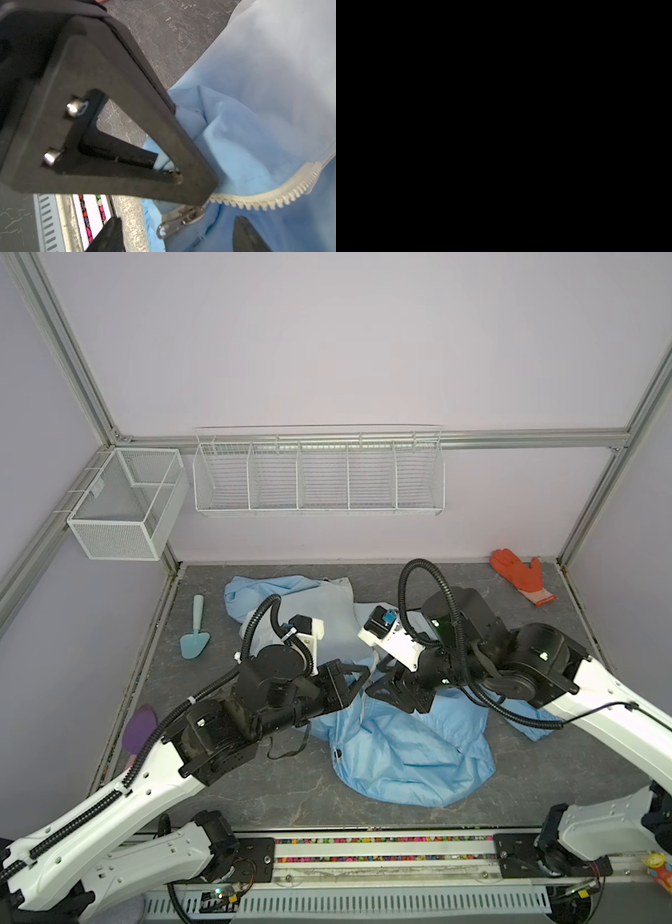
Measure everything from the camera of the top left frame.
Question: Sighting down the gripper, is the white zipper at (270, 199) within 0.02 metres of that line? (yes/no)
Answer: no

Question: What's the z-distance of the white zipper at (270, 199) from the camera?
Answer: ~0.098 metres

